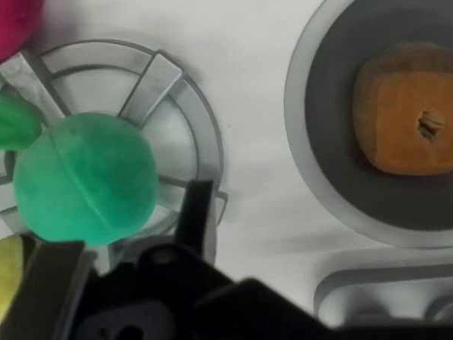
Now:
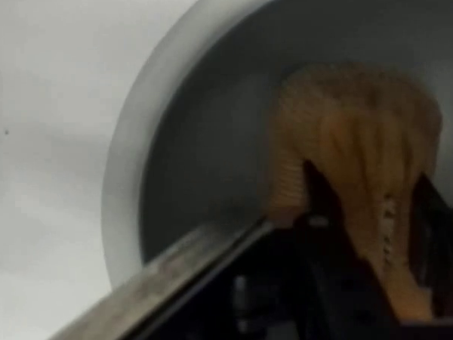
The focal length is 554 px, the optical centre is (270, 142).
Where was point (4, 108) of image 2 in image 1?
[225, 115]
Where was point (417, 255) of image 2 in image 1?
on the gripper
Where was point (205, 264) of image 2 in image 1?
on the gripper
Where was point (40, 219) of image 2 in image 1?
[258, 164]
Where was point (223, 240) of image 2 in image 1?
on the gripper
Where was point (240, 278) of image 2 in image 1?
on the gripper
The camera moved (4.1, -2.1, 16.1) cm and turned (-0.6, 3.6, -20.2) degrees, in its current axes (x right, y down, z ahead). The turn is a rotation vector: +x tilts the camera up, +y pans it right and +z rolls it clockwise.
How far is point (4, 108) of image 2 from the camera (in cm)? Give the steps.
In image 1: (225, 115)
Lens distortion: small
With the camera's turn undone = (225, 115) rotated by (0.6, -3.6, 20.2) degrees = (204, 89)
Disparity in x = 204 - 4 = 200 px
Pixels from centre = 204 - 270 = -66 px
Depth = (focal length * move right - pixels from centre * move ahead) / disparity = (554 * 4.1 - (-66) * 16.1) / 200 = (2271.4 - (-1062.6)) / 200 = 3334 / 200 = 16.7 cm
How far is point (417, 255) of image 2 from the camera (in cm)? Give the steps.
In image 1: it moves with the camera, so can't triangulate
Depth: about 13.6 cm
